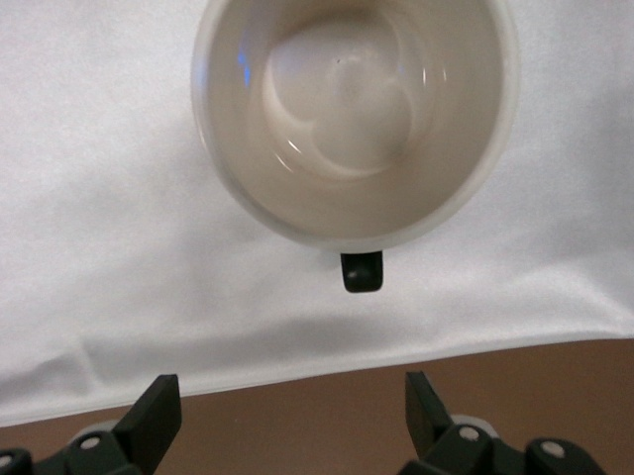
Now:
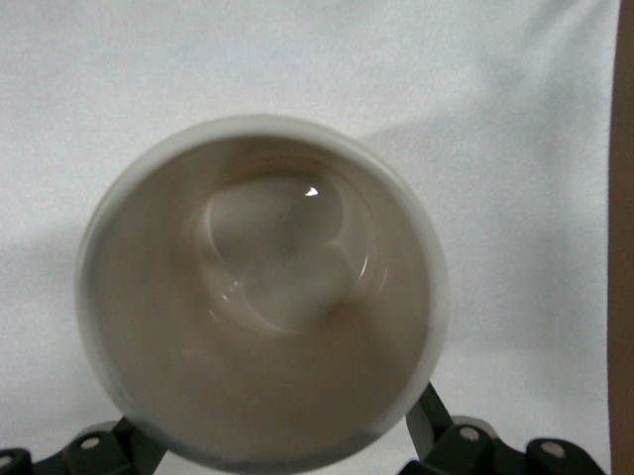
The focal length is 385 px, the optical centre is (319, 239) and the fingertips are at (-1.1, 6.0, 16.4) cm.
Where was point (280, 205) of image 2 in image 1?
[337, 49]
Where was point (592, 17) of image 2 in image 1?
out of view
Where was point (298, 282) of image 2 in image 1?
[362, 125]
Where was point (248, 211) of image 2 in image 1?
[306, 61]
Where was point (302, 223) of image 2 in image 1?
[359, 64]
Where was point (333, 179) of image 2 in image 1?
[385, 12]
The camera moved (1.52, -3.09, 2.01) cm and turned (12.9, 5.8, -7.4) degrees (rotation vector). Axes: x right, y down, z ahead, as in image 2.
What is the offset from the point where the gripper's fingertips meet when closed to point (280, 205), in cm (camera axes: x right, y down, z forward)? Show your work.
Same point in image 1: (337, 49)
Lens distortion: small
Without the rotation = (337, 49) rotated by (-12.9, -5.8, 7.4) degrees = (315, 149)
Parallax in y = 149 - 205 = -56 px
Pixels from centre = 149 - 239 = -90 px
Depth = (focal length * move down - pixels from centre * move ahead) / parallax = (385 * (-3.09) - (-90) * 2.01) / (-56) = (-1189.65 - (-180.9)) / (-56) = -1008.75 / (-56) = 18.0 cm
Right of the camera = (x - centre x) * depth / focal length = (280 - 319) * 18.0 / 385 = -1.8 cm
Down from the camera = (y - centre y) * depth / focal length = (205 - 239) * 18.0 / 385 = -1.6 cm
From the fingertips = (right, down, depth) - fingertips = (-1.8, -1.6, 18.0) - (-1.1, 6.0, 16.4) = (-0.7, -7.6, 1.6) cm
Would closing now pinch that exact spot? no
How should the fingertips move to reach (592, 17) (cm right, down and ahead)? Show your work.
Same point in image 1: out of view, so can't triangulate
Estimated depth ~ 15.8 cm
Right of the camera ~ 11.4 cm
Down from the camera ~ -9.2 cm
From the fingertips = (right, down, depth) - fingertips = (11.4, -9.2, 15.8) - (-1.1, 6.0, 16.4) = (12.5, -15.2, -0.6) cm
Would closing now pinch that exact spot? no
